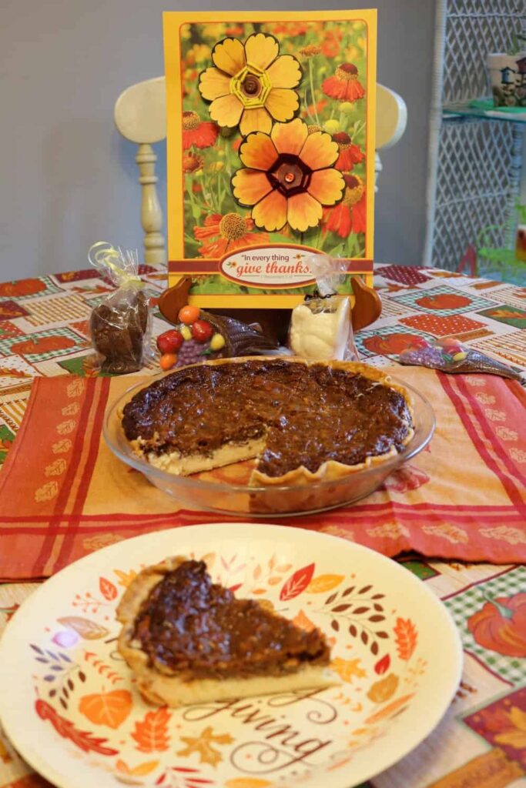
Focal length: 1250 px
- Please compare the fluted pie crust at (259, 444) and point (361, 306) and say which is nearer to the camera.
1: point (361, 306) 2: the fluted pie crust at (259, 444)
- 2
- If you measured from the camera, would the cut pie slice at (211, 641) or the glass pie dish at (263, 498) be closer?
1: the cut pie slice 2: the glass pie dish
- 1
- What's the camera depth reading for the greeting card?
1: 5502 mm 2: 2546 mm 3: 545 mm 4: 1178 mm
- 4
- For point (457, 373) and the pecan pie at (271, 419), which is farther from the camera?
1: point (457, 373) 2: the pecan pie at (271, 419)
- 1
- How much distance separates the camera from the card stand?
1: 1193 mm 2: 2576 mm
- 1
